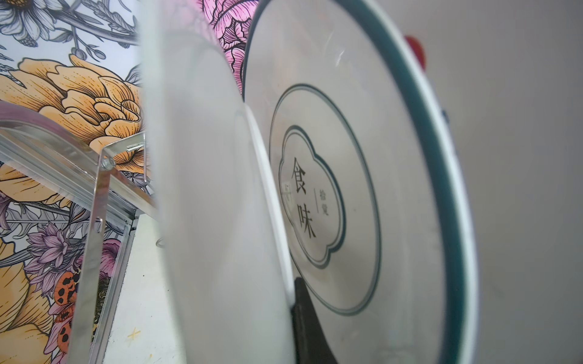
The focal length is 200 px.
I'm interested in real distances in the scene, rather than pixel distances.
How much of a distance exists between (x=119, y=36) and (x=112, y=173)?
0.707 feet

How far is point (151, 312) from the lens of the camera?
0.406m

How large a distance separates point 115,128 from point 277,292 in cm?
44.8

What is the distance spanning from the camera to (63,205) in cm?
41.8

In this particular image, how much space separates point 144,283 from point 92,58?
15.76 inches

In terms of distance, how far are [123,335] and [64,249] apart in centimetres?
19.7

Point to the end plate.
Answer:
[215, 220]

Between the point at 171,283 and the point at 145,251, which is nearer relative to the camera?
the point at 171,283

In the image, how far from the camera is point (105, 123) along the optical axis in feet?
1.211

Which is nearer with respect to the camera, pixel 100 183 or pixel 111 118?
pixel 100 183

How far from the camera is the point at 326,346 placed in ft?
0.199

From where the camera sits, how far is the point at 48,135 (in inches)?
5.42

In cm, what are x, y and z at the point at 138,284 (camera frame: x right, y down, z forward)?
(-31.1, 21.8, 43.7)

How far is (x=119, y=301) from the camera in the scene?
42.2 cm

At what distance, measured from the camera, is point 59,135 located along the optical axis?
142mm

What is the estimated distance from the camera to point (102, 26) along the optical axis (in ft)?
0.883

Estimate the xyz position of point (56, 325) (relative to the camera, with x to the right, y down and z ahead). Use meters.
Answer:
(-0.410, 0.253, 0.370)

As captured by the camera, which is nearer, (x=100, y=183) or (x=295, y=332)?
(x=295, y=332)
